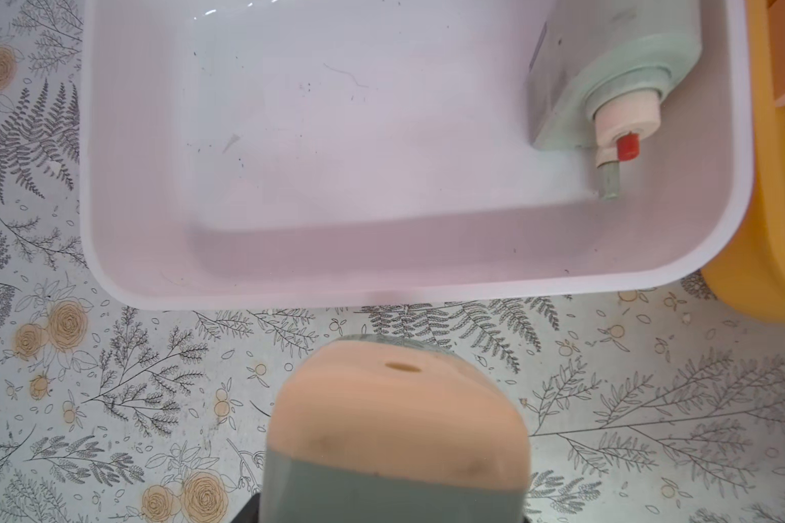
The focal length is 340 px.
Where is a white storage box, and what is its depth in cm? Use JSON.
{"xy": [143, 257], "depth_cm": 23.6}
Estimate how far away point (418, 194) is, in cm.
24.3
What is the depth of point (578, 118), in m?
0.19
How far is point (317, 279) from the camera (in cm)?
25.4
